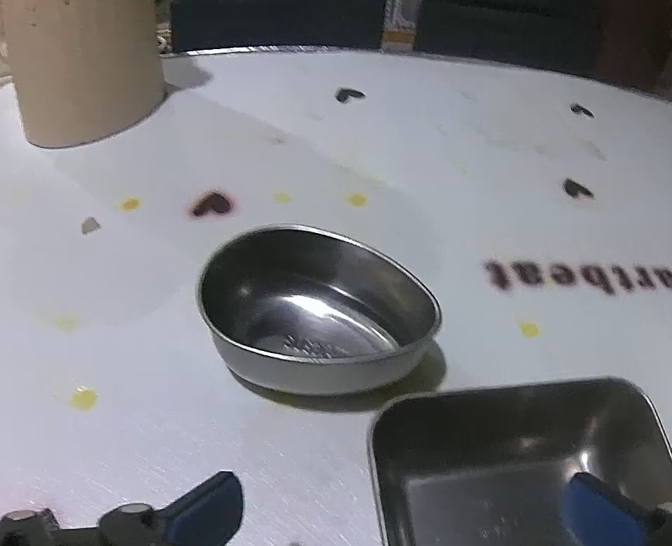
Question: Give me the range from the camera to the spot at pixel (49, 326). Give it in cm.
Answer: approximately 27.9 cm

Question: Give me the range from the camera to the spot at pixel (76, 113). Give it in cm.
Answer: approximately 39.1 cm

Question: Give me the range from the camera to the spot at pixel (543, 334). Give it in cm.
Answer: approximately 29.0 cm

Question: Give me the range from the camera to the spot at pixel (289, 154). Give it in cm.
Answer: approximately 40.2 cm

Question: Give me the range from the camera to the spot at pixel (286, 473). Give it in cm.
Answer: approximately 22.7 cm

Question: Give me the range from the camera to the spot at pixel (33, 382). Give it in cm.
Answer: approximately 25.2 cm

